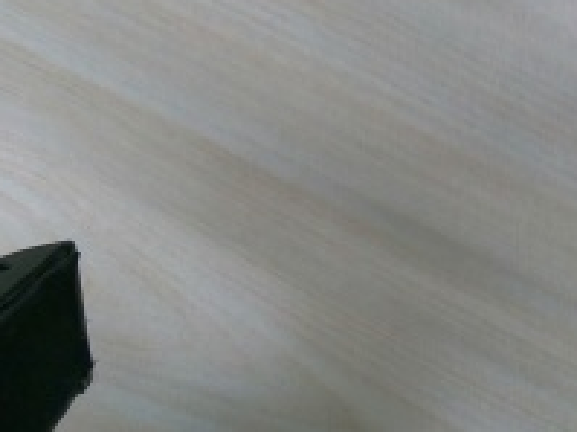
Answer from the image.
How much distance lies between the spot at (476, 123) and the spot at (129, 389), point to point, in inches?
4.4 inches
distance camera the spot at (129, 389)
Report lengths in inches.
6.6 inches
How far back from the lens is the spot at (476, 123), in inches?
6.0 inches
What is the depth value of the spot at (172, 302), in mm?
164 millimeters
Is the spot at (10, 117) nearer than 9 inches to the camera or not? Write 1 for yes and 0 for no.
1
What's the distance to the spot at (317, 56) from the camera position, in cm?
15.6 centimeters
